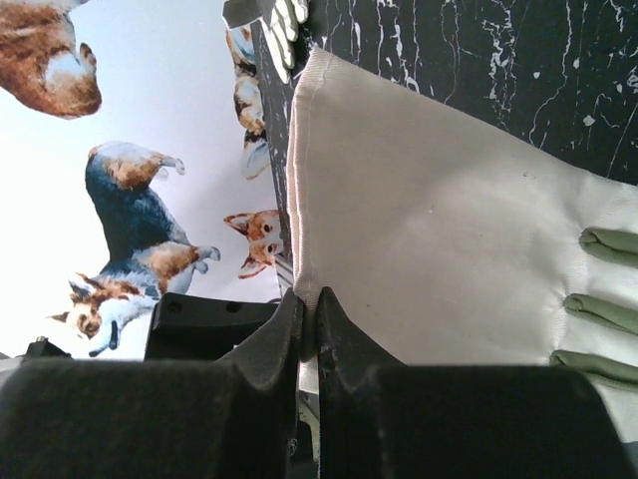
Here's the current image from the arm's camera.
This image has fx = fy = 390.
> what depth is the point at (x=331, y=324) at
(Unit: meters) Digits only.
0.102
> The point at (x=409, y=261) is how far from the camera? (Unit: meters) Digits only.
0.183
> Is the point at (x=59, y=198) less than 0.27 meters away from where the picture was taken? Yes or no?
no
